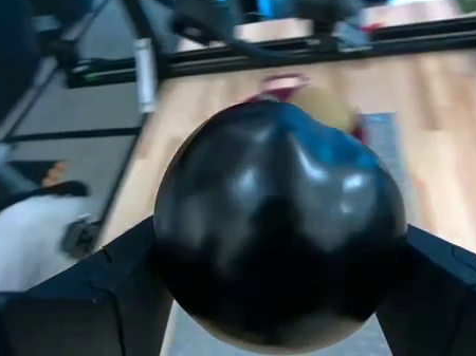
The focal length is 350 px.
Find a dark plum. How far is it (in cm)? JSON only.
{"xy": [275, 224], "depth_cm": 6.6}
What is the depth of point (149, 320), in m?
0.077
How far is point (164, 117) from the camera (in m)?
0.717
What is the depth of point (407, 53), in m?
0.665
